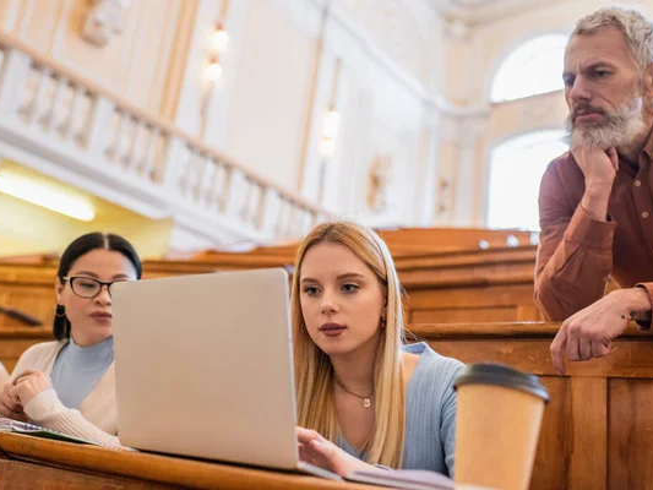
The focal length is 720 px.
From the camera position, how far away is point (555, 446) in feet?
3.29

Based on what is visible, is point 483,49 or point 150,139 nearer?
point 150,139

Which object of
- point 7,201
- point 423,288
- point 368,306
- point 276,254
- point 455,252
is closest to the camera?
point 368,306

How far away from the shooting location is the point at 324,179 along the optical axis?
6.20 metres

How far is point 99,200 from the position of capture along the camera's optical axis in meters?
4.01

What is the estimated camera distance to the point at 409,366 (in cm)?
103

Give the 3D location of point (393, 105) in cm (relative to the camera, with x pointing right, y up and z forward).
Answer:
(67, 139, 720)

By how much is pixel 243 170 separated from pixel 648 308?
3.96 meters

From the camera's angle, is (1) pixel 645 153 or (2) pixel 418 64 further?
(2) pixel 418 64

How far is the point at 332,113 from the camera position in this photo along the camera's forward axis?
6.25 metres

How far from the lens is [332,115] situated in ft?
20.5

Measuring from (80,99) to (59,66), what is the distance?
0.66 feet

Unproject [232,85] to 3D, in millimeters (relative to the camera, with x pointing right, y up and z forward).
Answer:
(-702, 1190, 5384)

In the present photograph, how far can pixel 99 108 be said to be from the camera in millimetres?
3929

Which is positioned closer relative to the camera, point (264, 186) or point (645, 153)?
point (645, 153)

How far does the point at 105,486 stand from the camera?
0.65m

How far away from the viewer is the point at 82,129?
389 centimetres

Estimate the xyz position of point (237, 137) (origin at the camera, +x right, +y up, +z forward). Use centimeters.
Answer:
(-67, 81, 544)

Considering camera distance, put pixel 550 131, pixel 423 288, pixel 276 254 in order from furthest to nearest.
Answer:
pixel 550 131 → pixel 276 254 → pixel 423 288

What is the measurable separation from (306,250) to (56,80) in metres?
3.13

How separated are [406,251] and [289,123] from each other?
3.33m

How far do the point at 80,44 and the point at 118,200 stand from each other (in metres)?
1.11

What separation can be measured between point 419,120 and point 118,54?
3.64 m
